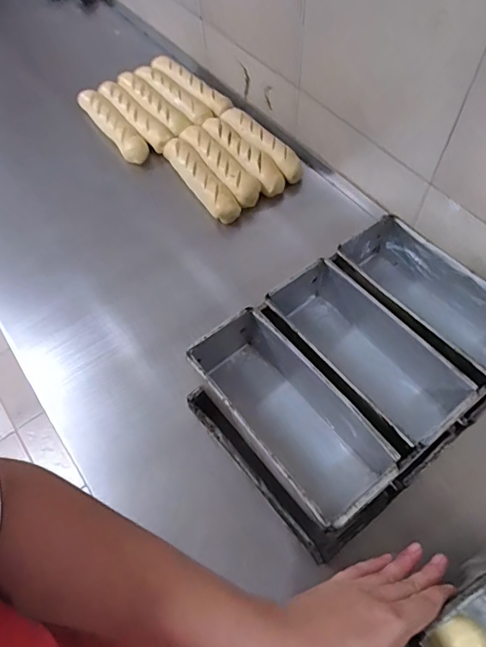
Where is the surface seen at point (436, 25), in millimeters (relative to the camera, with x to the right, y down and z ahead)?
(228, -351, 548)

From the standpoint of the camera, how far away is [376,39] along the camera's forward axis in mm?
645

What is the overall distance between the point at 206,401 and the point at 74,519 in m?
0.254

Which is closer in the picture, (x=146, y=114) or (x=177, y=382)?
(x=177, y=382)

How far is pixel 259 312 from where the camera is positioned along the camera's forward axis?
1.783 feet

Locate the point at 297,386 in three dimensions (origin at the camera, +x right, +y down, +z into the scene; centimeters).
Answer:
(6.6, 7.6, 55.9)

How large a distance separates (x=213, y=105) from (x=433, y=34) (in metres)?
0.499

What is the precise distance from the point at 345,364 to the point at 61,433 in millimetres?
404

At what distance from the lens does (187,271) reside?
0.742 m

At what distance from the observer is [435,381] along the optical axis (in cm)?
54.4

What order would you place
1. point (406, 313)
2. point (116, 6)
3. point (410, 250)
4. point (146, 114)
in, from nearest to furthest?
1. point (406, 313)
2. point (410, 250)
3. point (146, 114)
4. point (116, 6)

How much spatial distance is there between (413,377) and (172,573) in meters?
0.367

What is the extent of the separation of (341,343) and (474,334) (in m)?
0.168

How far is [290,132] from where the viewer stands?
0.901m

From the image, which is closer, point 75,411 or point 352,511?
point 352,511

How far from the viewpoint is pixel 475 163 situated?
23.43 inches

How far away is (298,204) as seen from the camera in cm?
83.6

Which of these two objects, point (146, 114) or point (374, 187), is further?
point (146, 114)

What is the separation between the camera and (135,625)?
0.315 m

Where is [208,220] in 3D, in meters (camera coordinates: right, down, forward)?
(-0.060, -0.180, 0.815)

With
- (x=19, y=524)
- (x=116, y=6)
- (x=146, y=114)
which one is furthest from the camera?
(x=116, y=6)

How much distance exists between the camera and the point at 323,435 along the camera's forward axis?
21.12 inches

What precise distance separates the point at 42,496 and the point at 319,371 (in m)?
0.292
